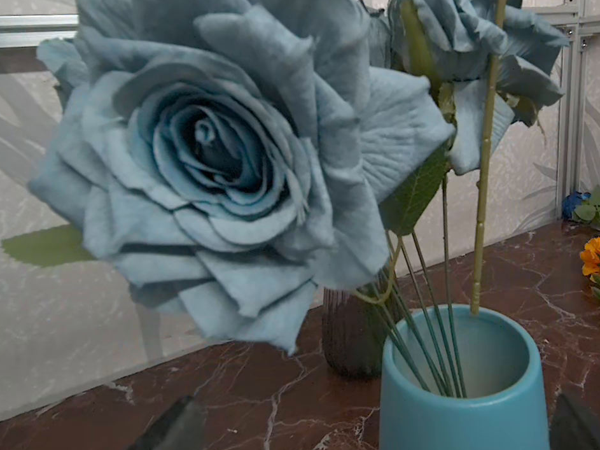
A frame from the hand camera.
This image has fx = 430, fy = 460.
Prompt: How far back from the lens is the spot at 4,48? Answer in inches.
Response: 18.3 in

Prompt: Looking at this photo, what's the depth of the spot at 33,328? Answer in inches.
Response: 23.2 in

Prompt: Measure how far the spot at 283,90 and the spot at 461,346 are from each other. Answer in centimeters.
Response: 18.0 cm

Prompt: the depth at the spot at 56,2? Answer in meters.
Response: 0.499 m

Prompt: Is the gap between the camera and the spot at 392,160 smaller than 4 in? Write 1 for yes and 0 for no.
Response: 0

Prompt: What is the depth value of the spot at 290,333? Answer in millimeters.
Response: 113 mm

